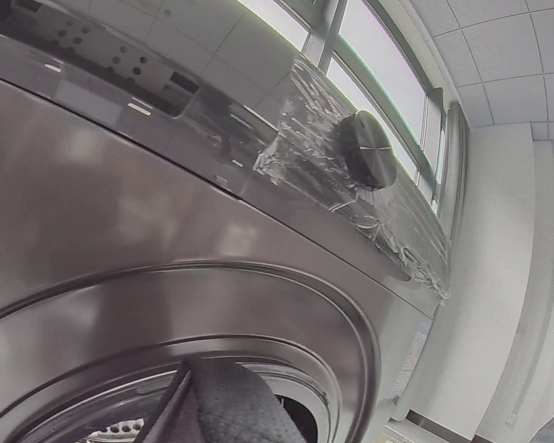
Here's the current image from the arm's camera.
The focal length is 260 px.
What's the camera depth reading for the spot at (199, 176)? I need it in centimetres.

12.2

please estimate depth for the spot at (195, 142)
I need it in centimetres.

11.8

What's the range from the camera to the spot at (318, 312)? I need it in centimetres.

19.5

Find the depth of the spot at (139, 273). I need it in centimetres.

11.0

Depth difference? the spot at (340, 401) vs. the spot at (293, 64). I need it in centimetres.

8.1

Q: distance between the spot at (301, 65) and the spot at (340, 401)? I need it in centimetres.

30.8

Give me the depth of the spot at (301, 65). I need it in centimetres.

16.6

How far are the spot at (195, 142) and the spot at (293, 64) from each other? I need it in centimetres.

9.4

